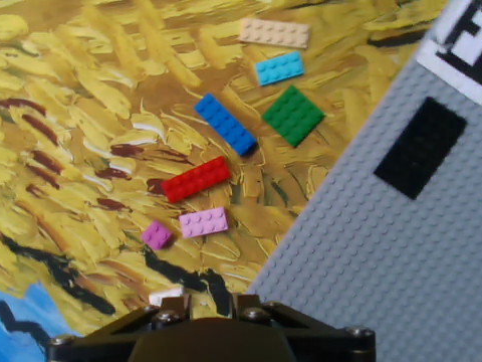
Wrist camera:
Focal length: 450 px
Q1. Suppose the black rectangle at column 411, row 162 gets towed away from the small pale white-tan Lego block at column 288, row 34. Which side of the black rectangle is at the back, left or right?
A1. Left.

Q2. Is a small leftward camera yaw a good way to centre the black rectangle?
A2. No.

